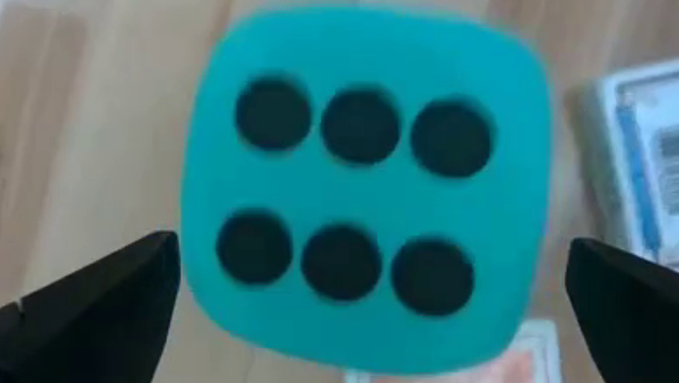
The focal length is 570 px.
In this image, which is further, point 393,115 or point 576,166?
point 576,166

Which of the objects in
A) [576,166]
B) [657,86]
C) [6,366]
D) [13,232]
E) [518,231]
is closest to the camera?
[6,366]

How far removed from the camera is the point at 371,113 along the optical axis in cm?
10.9

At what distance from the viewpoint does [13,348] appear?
0.204ft

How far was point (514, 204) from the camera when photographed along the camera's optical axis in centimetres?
10.7

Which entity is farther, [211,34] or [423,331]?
[211,34]

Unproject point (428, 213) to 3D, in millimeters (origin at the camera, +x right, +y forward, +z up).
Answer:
(17, 109, -4)

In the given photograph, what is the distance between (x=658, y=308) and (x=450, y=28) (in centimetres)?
6.0

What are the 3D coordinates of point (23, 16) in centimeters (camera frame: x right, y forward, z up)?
(-12.1, 21.1, 6.7)

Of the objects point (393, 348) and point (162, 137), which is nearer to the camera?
point (393, 348)

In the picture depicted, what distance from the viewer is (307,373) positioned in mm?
204

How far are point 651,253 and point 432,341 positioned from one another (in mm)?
96

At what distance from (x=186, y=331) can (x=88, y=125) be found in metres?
0.09

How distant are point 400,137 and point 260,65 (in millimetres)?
31

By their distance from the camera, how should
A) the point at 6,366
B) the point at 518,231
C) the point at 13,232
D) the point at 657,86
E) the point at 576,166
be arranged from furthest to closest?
the point at 13,232, the point at 576,166, the point at 657,86, the point at 518,231, the point at 6,366

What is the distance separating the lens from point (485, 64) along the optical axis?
0.356 ft

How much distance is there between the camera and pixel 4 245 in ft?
0.70

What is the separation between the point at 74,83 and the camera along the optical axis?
0.687 ft

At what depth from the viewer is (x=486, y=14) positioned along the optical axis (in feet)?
0.63

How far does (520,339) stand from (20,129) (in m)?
0.19

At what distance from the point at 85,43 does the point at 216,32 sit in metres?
0.05

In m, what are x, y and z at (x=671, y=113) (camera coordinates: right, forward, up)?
(0.098, 0.169, 0.023)

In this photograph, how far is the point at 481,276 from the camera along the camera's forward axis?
109mm
